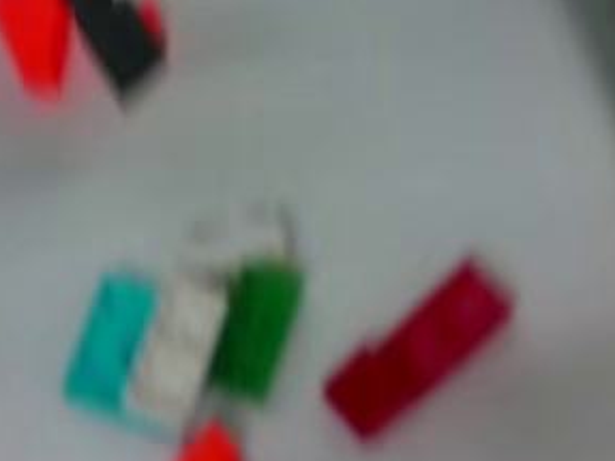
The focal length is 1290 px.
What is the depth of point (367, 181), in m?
0.33
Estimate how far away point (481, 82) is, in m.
0.33
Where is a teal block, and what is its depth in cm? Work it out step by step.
Pixel: (123, 305)
Edge pixels: (98, 410), (124, 273)
Span in pixels = √((124 - 98)² + (410 - 273)²) = 139 px
Physical span ≈ 3.3 cm
Depth = focal length · physical span / span in pixels = 1290 · 3.3 / 139 = 30.6 cm
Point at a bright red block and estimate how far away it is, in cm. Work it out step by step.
Pixel: (391, 376)
Edge pixels: (339, 415), (498, 285)
Span in pixels = √((498 - 339)² + (415 - 285)²) = 205 px
Physical span ≈ 4.7 cm
Depth = focal length · physical span / span in pixels = 1290 · 4.7 / 205 = 29.6 cm
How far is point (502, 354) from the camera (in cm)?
30.4
